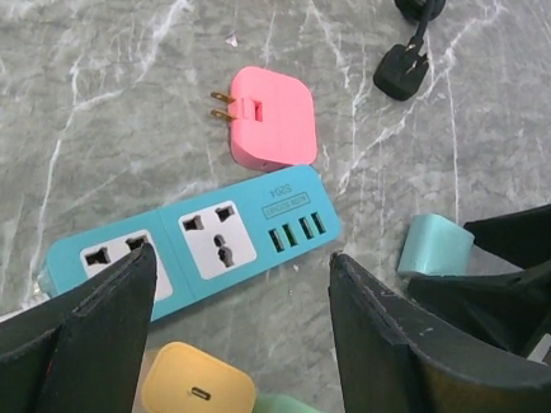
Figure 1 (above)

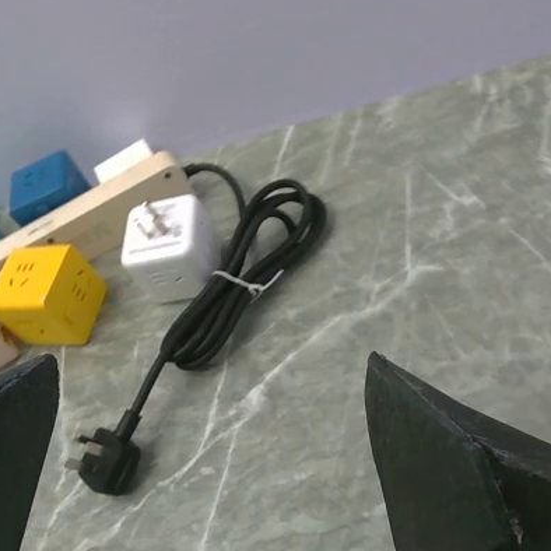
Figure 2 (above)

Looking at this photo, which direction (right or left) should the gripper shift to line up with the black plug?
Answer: left
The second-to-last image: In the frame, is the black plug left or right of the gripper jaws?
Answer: right
